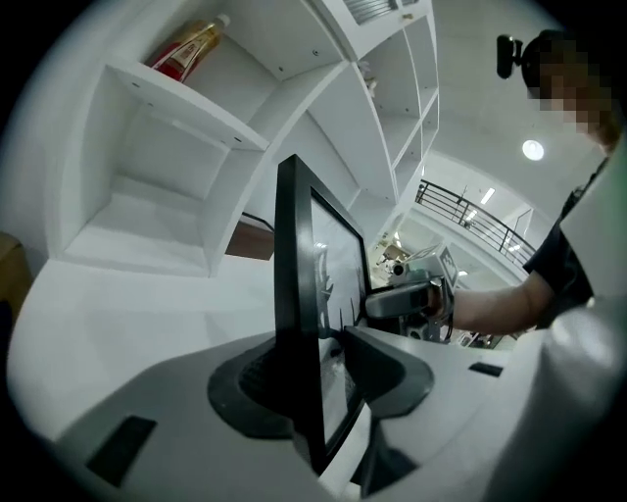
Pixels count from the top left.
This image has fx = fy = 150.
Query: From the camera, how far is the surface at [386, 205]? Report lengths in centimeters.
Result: 75.7 cm.
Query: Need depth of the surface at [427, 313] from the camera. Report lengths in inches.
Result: 6.7 in.
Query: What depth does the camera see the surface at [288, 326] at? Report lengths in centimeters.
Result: 7.4 cm.
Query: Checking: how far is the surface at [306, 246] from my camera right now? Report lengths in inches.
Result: 3.6 in.
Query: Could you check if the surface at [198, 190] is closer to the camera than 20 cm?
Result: No.
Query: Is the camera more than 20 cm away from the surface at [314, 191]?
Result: No.
